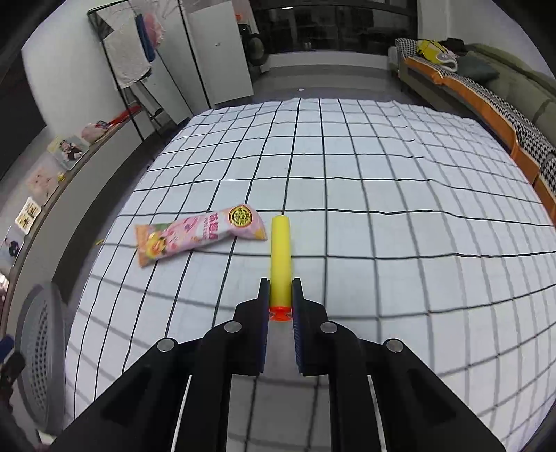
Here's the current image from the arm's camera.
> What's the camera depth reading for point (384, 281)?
About 5.6 inches.
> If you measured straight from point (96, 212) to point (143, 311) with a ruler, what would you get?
57.0 inches
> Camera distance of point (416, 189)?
I'd say 7.3 inches.
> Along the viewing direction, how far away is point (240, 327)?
It's 2.9 inches away.
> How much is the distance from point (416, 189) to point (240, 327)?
8.3 inches or so.
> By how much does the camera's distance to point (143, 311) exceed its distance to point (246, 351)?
That's about 3.4 inches.
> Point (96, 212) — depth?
Around 41.0 inches.
